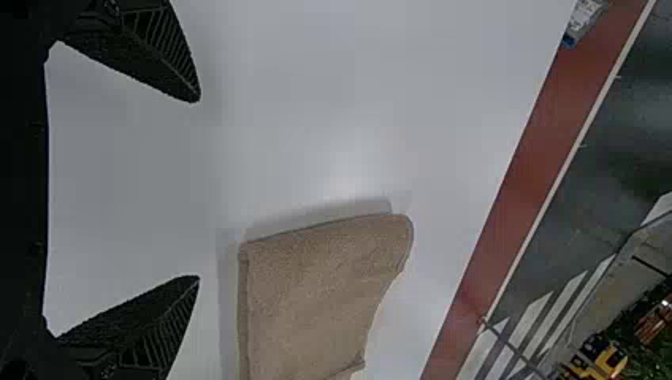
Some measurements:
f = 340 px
Estimate the distance from the camera to the spot at pixel 214,350. Depth: 33.6 centimetres.
How big is the depth gap between the spot at pixel 314,195 and the spot at pixel 83,100? 12.0 centimetres farther.
From where this photo was taken, how far away is the spot at pixel 400,244? Its depth is about 34.9 centimetres.
Find the distance between the spot at pixel 490,225 and the camera. 239.5 centimetres from the camera.
What is the depth value of the spot at pixel 374,78? Around 27.8 centimetres.
Estimate how far from the lens the spot at pixel 431,236 is. Around 44.3 centimetres.
